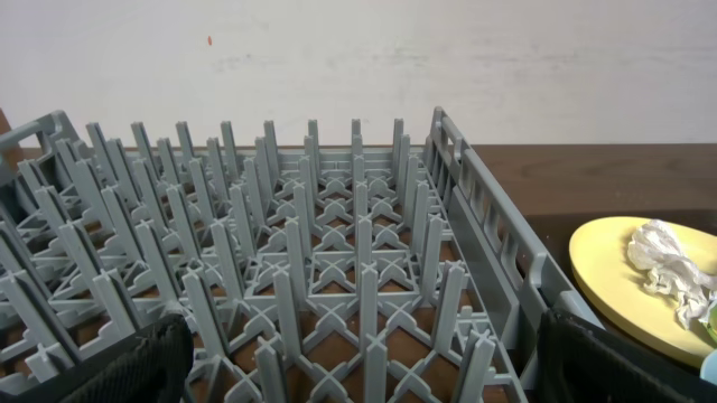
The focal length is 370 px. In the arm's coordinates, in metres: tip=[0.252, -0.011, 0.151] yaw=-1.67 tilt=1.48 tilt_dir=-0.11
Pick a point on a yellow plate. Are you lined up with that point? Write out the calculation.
Yellow plate: pixel (641, 312)
Where the gripper would land if it went straight down: below the picture
Offset right in the picture: about 0.238 m
Offset up in the picture: about 0.143 m
Picture right, in the arm's axes = (cos(yaw), sin(yaw)) = (cos(-1.67), sin(-1.67)) = (-0.099, -0.995)
Picture up, in the arm's axes = (-sin(yaw), cos(yaw)) = (0.995, -0.099)
Move = offset right * picture right + offset up * picture up = 0.238 * (-0.099, -0.995) + 0.143 * (0.995, -0.099) = (0.119, -0.251) m
New position = tip + move = (0.252, -0.011) + (0.119, -0.251) = (0.371, -0.262) m
Distance to move = sqrt(0.119^2 + (-0.251)^2) = 0.278 m
Lined up (within 0.02 m)? 0.278 >= 0.02, so no
